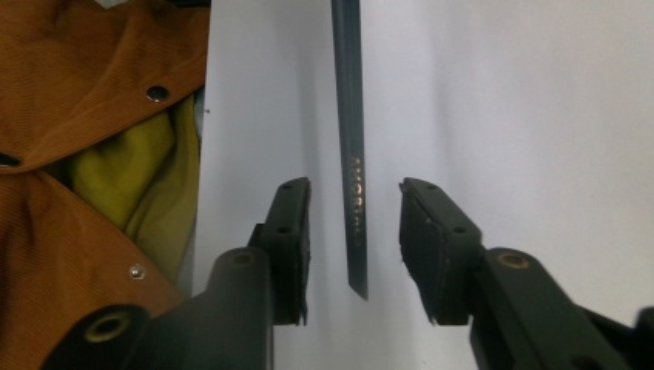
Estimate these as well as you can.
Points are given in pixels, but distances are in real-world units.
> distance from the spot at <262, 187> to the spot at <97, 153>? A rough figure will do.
Just about 13 cm.
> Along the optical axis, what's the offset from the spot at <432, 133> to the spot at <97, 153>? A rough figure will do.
Close to 6 cm.
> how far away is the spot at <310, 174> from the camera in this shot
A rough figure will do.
Roughly 16 cm.
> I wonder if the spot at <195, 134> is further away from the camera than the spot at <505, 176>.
yes
